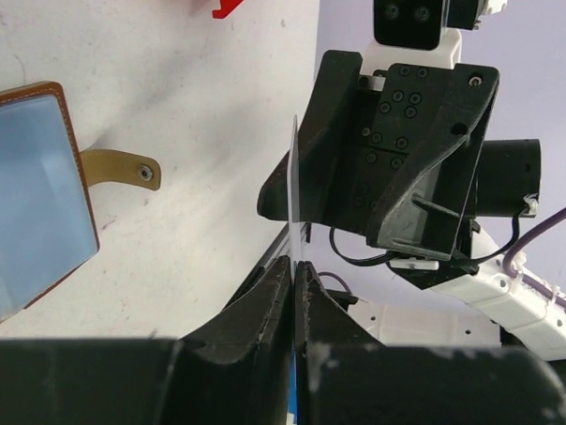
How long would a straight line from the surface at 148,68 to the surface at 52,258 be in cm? 14.2 centimetres
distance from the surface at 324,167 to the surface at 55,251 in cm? 14.8 centimetres
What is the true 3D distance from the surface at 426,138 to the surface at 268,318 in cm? 13.3 centimetres
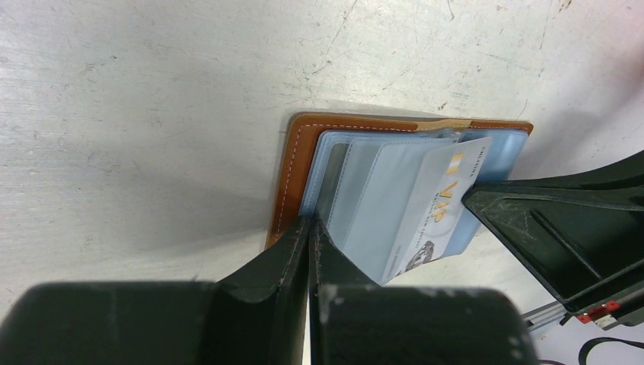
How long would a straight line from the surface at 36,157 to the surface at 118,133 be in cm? 2.2 centimetres
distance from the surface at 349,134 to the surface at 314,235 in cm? 4.4 centimetres
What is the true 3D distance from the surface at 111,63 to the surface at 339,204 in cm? 9.8 centimetres
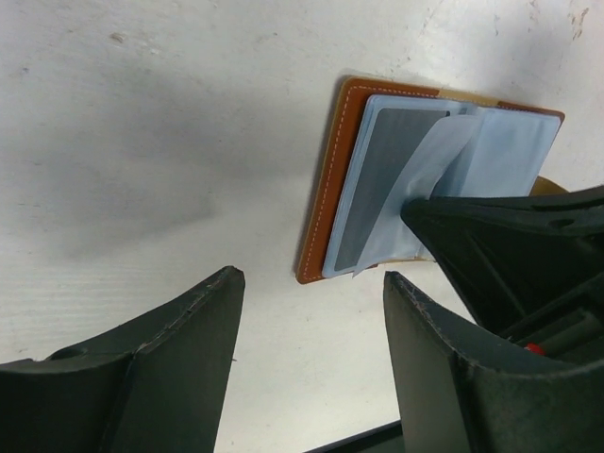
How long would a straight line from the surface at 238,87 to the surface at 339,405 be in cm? 25.7 centimetres
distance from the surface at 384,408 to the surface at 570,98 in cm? 28.5 centimetres
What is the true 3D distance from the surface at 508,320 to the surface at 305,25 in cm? 15.7 centimetres
